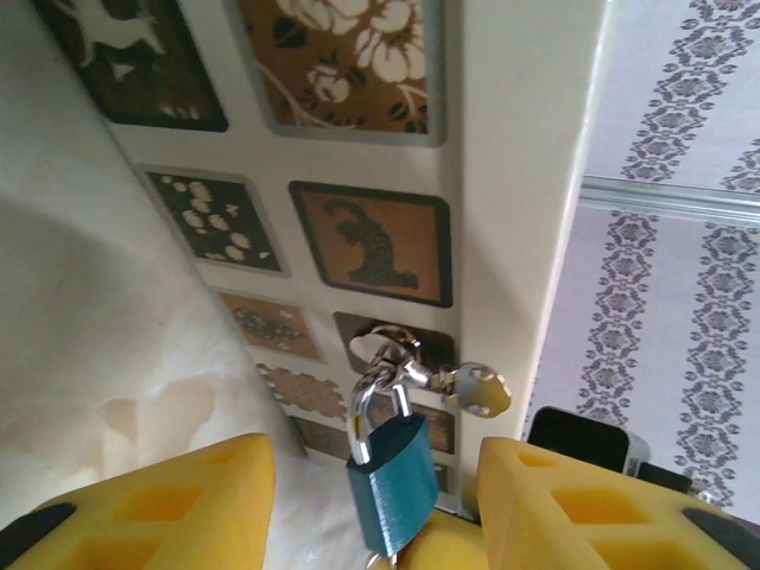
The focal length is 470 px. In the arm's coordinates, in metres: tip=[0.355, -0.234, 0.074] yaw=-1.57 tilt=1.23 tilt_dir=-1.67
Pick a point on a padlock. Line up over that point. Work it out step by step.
Padlock: pixel (391, 482)
Spot straight below the gripper: (142, 387)
Offset right in the picture ≈ 0.008 m
Offset up in the picture ≈ -0.017 m
Picture right, in the arm's axes = (cos(yaw), sin(yaw)) = (cos(-1.57), sin(-1.57)) = (0.001, -1.000)
Picture up, in the arm's axes = (-sin(yaw), cos(yaw)) = (1.000, 0.001)
Move = offset right × picture right + offset up × picture up = 0.008 × (0.001, -1.000) + (-0.017) × (1.000, 0.001) = (-0.017, -0.008) m
New position = tip + move = (0.355, -0.234) + (-0.017, -0.008) = (0.338, -0.242) m
Distance to move = √((-0.017)² + (-0.008)²) = 0.019 m
Already lined up (within 0.02 m)? 0.019 < 0.02, so yes
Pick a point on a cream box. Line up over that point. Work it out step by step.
Cream box: pixel (511, 178)
Spot straight below the gripper: (142, 387)
Offset right in the picture ≈ 0.005 m
Offset up in the picture ≈ 0.058 m
Picture right, in the arm's axes = (cos(yaw), sin(yaw)) = (cos(-1.57), sin(-1.57)) = (0.001, -1.000)
Picture up, in the arm's axes = (-sin(yaw), cos(yaw)) = (1.000, 0.001)
Move = offset right × picture right + offset up × picture up = 0.005 × (0.001, -1.000) + 0.058 × (1.000, 0.001) = (0.058, -0.005) m
New position = tip + move = (0.355, -0.234) + (0.058, -0.005) = (0.413, -0.239) m
Distance to move = √(0.058² + (-0.005)²) = 0.058 m
Already lined up (within 0.02 m)? 0.058 ≥ 0.02, so no
